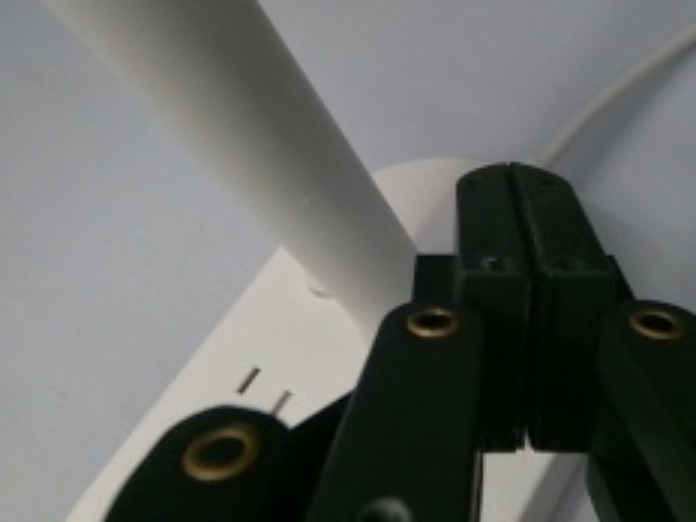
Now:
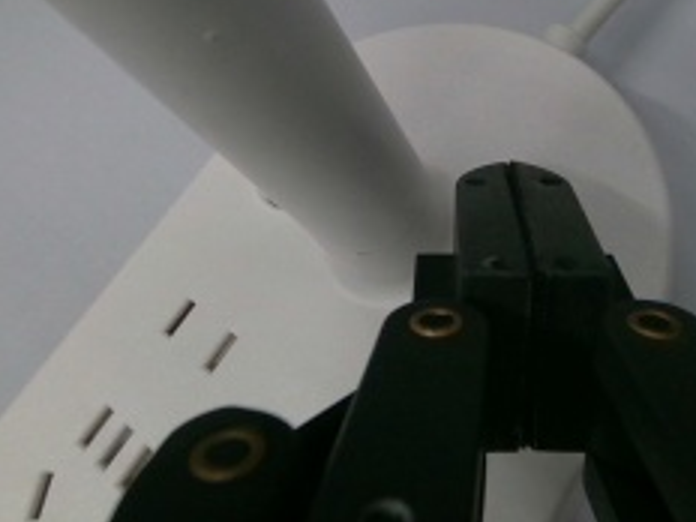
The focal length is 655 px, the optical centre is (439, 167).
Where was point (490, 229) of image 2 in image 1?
on the gripper
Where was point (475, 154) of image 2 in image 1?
hidden
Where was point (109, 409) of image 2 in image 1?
hidden
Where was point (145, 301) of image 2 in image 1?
[222, 369]
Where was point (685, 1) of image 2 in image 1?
[629, 134]
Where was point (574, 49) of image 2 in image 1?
hidden
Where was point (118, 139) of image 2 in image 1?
[186, 241]
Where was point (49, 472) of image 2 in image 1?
hidden
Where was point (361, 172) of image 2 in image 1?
[386, 275]
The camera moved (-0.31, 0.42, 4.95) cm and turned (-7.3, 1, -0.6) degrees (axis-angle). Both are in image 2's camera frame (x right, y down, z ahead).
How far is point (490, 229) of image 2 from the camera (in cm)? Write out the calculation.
In image 1: it moves with the camera, so can't triangulate
Depth ≈ 8.1 cm
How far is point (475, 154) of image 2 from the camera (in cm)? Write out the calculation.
In image 1: hidden, so can't triangulate
Depth ≈ 12.7 cm
